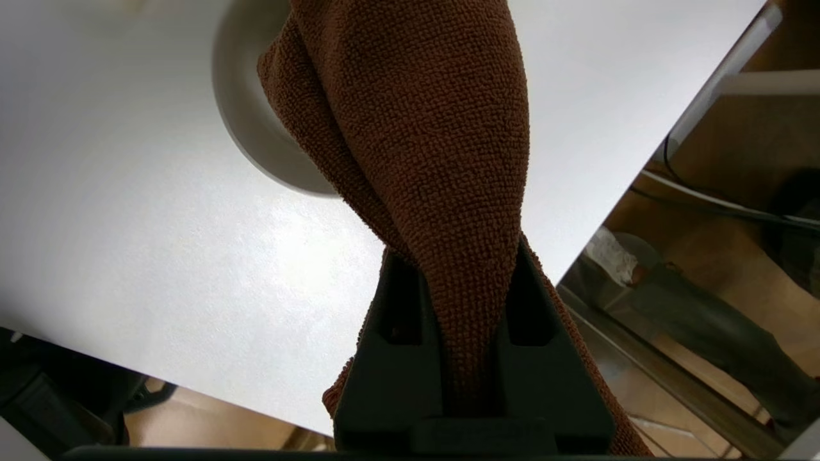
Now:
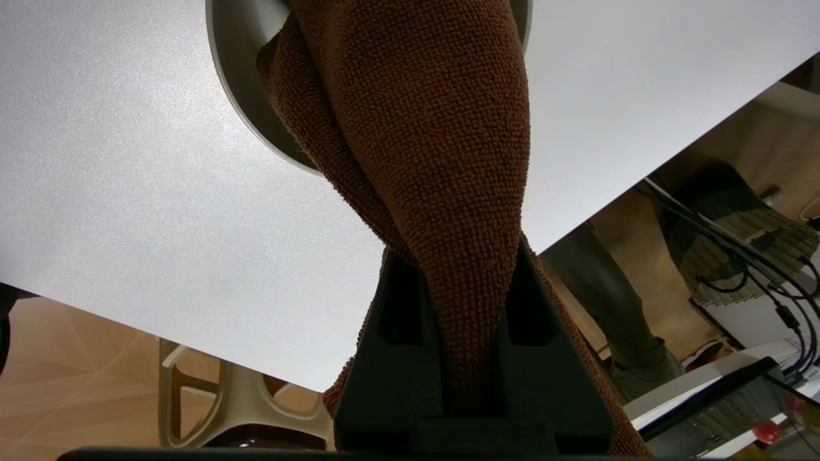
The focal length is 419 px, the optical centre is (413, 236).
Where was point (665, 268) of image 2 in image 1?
[799, 301]
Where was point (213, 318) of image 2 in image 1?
[279, 378]
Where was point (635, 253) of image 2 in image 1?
[752, 292]
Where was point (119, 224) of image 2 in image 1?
[193, 296]
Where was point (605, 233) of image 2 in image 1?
[703, 276]
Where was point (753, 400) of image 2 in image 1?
out of view
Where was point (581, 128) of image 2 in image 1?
[561, 135]
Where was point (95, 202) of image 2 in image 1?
[174, 279]
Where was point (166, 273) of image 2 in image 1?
[234, 336]
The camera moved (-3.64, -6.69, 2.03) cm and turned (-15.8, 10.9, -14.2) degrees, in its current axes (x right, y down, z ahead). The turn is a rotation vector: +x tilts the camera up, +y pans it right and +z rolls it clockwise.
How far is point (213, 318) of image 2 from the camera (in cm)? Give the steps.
Same point in image 1: (279, 378)
Lens distortion: small
With the camera's turn undone = (279, 378) rotated by (15.8, -10.9, 14.2) degrees = (174, 217)
Disparity in y = 217 - 318 = -101 px
Pixels from centre = 217 - 236 = -19 px
Depth = (focal length × move down - pixels from centre × move ahead) / disparity = (419 × (-6.69) - (-19) × 2.03) / (-101) = (-2803.11 - (-38.57)) / (-101) = -2764.54 / (-101) = 27.4 cm
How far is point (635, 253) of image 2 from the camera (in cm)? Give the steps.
Same point in image 1: (752, 292)
Lens distortion: small
With the camera's turn undone = (752, 292) rotated by (15.8, -10.9, 14.2) degrees = (625, 239)
Disparity in y = 239 - 253 = -14 px
Pixels from centre = 239 - 236 = 3 px
Depth = (focal length × move down - pixels from centre × move ahead) / disparity = (419 × (-6.69) - 3 × 2.03) / (-14) = (-2803.11 - 6.09) / (-14) = -2809.2 / (-14) = 200.7 cm
